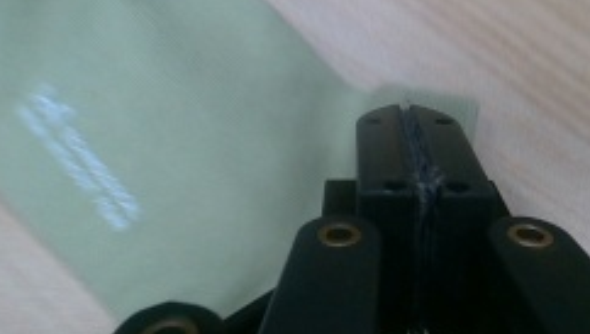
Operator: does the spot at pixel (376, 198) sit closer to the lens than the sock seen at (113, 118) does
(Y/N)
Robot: Y
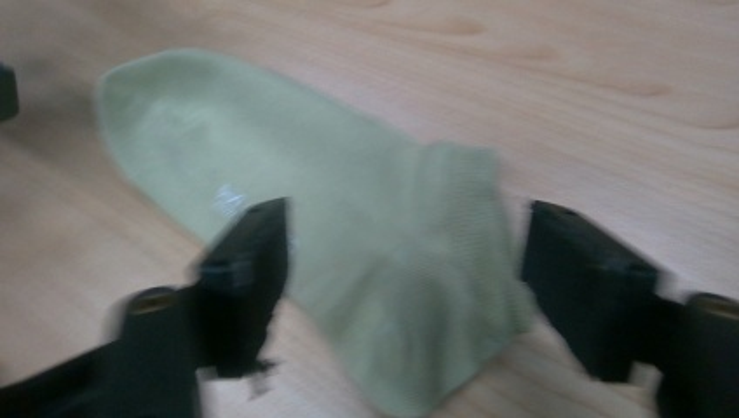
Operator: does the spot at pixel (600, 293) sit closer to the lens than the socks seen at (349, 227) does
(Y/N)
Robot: Y
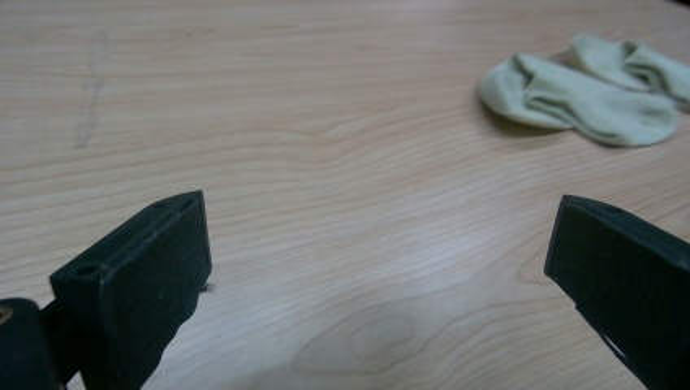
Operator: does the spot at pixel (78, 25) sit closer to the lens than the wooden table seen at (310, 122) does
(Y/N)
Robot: N
